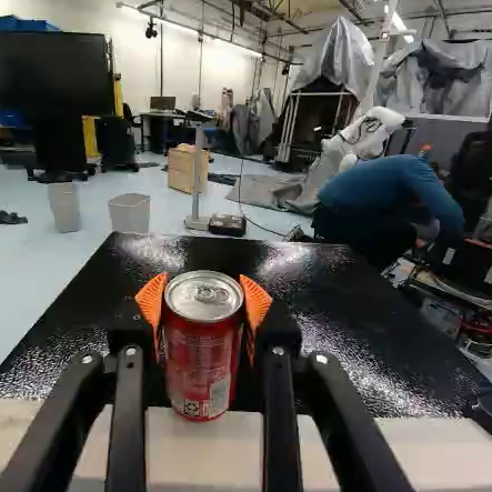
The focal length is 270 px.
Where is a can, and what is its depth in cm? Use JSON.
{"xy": [202, 299], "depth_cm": 18.8}
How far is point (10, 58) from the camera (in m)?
3.184
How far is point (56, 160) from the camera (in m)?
3.947
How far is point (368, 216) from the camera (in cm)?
156.9
